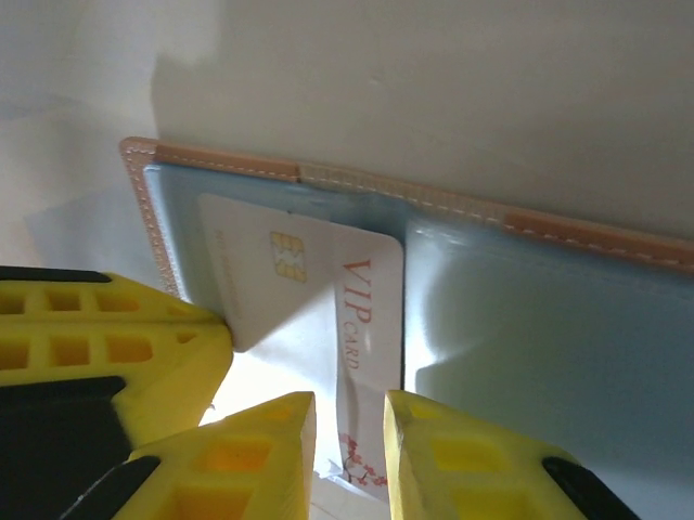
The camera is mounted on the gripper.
Looking at this photo, what's the depth of pixel (24,499)?
1: 8.4 centimetres
2: 18.1 centimetres
3: 3.9 centimetres
1
I need to know which of pixel (409,476) and pixel (68,103) is farther from the camera.
1: pixel (409,476)
2: pixel (68,103)
2
Checking: how far is pixel (24,499) from pixel (320,120)?
1: 9.5 centimetres
2: 6.4 centimetres
1
What's the straight distance from pixel (461,206) over to pixel (68,103)?
1: 12.7 centimetres
2: 23.6 centimetres
1
Give an estimate of the distance between pixel (409,476) and pixel (36,293).
1: 15.4 centimetres
2: 10.0 centimetres
2
Pixel (320,120) or pixel (36,293): which one is nearer the camera?
1: pixel (36,293)
2: pixel (320,120)
2
